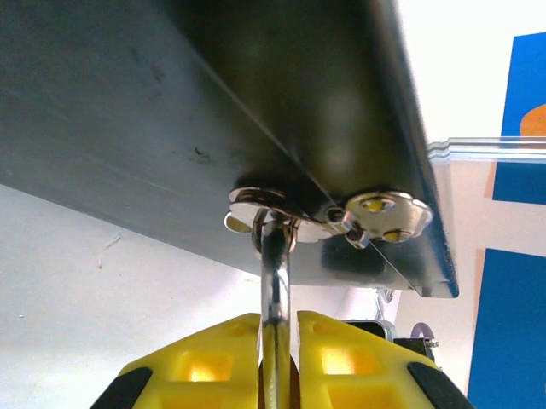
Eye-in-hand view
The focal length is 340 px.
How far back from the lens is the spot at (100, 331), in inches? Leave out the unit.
5.1
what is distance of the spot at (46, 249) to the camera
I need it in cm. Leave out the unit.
11.1
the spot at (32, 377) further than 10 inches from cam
no
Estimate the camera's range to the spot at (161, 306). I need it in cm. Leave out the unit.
15.4
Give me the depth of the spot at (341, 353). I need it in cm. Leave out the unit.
7.1
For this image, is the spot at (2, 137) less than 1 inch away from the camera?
no
